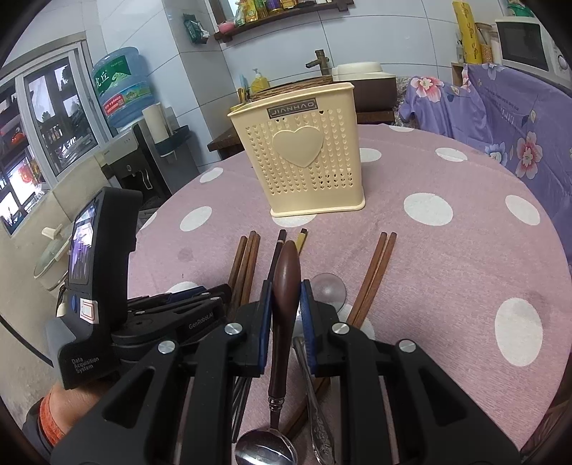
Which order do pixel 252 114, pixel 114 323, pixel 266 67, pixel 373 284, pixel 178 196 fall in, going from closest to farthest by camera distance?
pixel 114 323 < pixel 373 284 < pixel 252 114 < pixel 178 196 < pixel 266 67

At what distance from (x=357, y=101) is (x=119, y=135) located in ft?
3.23

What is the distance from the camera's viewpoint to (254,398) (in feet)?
0.45

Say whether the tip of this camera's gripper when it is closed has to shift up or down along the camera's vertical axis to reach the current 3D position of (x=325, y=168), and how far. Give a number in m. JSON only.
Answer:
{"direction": "up", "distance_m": 0.110}

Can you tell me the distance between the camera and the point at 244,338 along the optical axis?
7.3 centimetres

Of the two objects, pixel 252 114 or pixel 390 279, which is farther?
pixel 252 114

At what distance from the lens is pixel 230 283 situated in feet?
0.78

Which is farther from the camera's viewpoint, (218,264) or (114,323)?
(218,264)

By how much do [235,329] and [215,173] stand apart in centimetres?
52.0

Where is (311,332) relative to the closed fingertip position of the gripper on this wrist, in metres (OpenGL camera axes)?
(0.009, -0.001, 0.054)

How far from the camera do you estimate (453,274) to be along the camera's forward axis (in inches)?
6.45

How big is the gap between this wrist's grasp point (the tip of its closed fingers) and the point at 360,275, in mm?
101

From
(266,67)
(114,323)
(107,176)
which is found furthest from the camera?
(266,67)

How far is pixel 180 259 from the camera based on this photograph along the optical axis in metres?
0.30

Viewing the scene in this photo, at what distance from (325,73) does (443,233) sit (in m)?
1.06

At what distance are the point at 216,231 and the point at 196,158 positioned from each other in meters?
0.88

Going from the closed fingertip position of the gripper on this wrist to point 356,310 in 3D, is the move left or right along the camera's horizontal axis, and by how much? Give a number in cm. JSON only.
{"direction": "right", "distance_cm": 5.9}

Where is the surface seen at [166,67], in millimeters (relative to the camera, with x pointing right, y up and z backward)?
(-555, 765, -699)

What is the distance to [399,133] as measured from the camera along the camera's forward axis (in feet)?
1.45

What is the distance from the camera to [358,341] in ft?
0.22

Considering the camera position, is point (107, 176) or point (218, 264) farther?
point (107, 176)

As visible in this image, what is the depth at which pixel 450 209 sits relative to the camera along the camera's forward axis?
22.5 centimetres

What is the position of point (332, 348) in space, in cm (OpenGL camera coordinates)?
(1.7, -4.2, -6.9)

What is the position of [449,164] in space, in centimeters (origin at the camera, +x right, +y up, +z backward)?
(29.2, 11.9, -29.8)

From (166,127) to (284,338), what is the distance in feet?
3.08

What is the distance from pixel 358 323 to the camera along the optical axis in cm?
16.3

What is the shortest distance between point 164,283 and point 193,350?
24.2 centimetres
